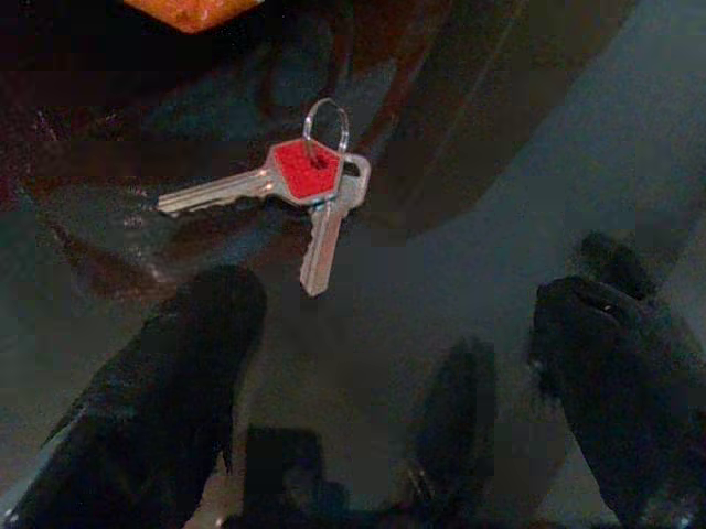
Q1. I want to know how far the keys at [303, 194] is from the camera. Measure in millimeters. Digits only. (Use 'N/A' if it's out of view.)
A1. 118

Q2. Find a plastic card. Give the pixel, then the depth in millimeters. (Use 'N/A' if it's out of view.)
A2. N/A

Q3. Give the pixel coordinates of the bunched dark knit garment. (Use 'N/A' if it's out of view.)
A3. N/A

